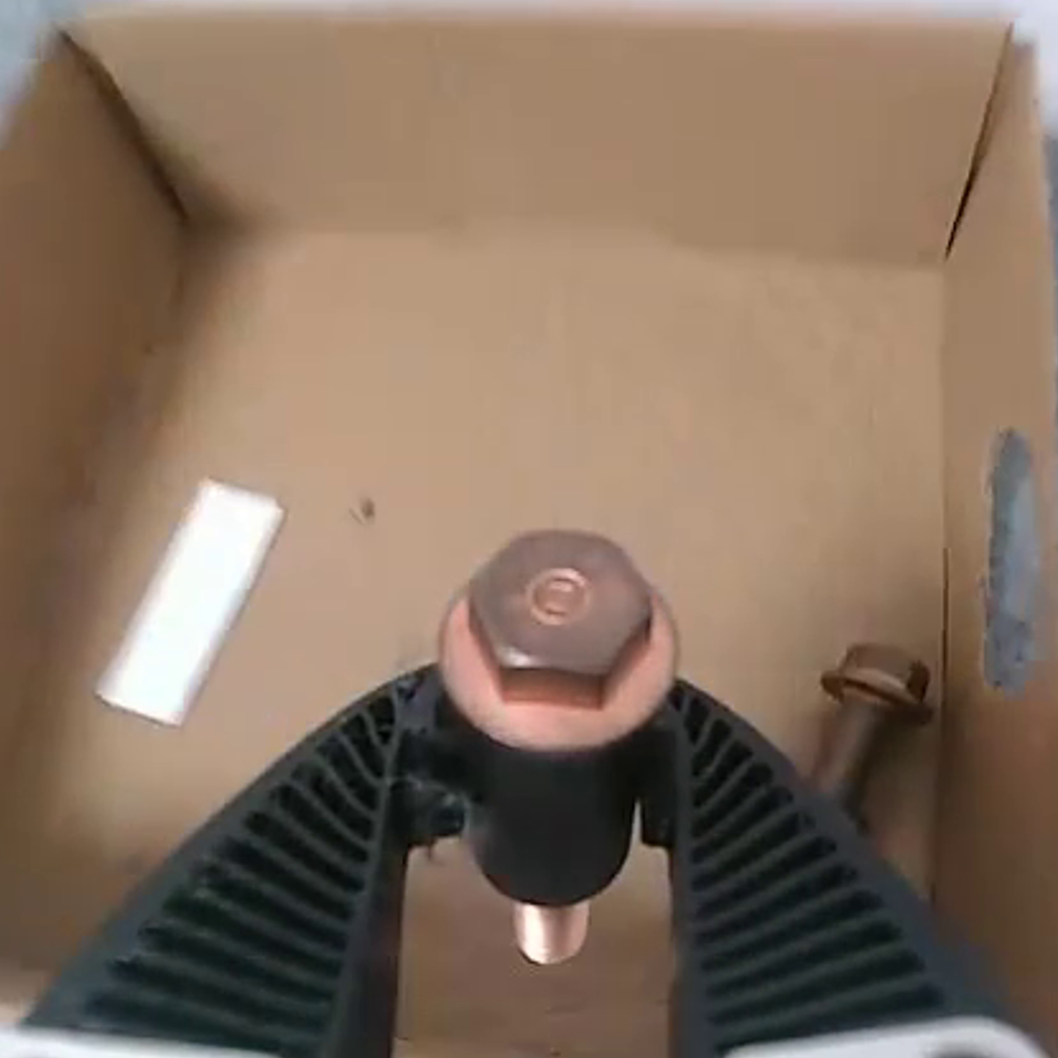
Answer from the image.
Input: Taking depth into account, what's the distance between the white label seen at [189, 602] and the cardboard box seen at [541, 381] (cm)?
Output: 8.8 cm
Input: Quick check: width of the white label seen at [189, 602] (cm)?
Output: About 2.0 cm, judging by the image.
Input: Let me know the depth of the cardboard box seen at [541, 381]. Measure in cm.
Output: It's about 25.8 cm away.
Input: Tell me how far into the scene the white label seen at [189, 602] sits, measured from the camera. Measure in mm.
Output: Depth: 240 mm.
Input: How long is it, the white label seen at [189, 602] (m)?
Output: It's 0.050 m long.
